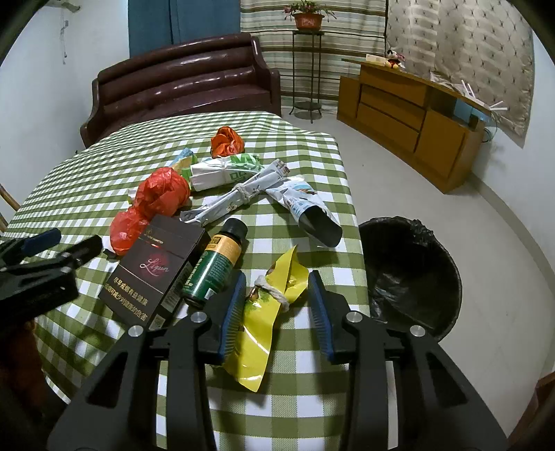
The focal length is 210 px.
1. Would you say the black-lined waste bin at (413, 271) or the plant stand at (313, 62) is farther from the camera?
plant stand
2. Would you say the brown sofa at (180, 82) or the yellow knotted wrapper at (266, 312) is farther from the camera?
brown sofa
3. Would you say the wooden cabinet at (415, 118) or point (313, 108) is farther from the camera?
point (313, 108)
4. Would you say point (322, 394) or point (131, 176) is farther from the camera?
point (131, 176)
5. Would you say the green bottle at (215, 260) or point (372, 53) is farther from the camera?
point (372, 53)
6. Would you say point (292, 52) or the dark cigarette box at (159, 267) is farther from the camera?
point (292, 52)
